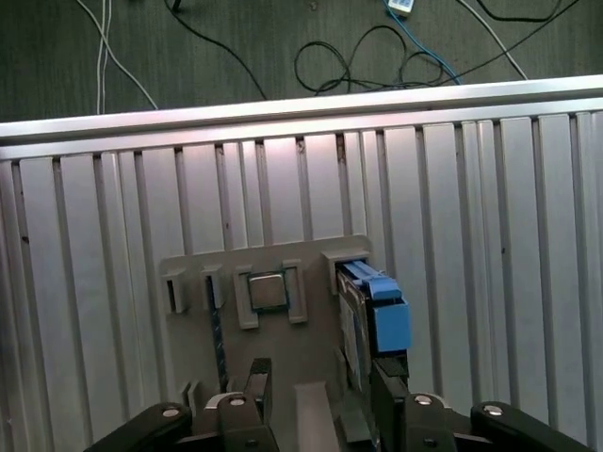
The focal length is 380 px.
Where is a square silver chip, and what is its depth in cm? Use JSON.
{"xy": [267, 287], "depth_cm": 35.3}
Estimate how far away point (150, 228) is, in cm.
36.9
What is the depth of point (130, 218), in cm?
36.8
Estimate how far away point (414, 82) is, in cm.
120.3
